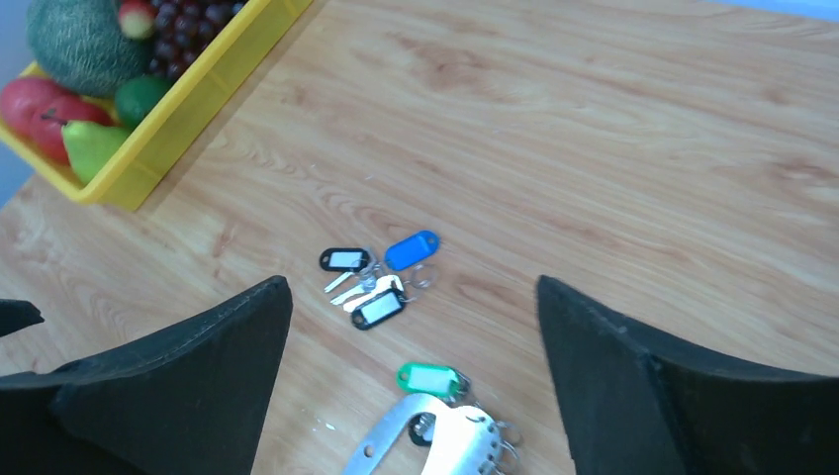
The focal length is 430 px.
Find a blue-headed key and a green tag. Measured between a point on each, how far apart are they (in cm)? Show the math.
Blue-headed key: at (412, 249), depth: about 36.0 cm
Green tag: at (432, 380), depth: about 31.6 cm
Gap in the image plane: about 9.7 cm
Depth gap = 36.0 - 31.6 = 4.4 cm
Total distance = sqrt(gap in the image plane^2 + depth gap^2) = sqrt(9.7^2 + 4.4^2) = 10.7 cm
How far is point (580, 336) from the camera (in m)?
0.107
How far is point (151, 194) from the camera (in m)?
0.467
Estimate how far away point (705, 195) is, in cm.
32.5
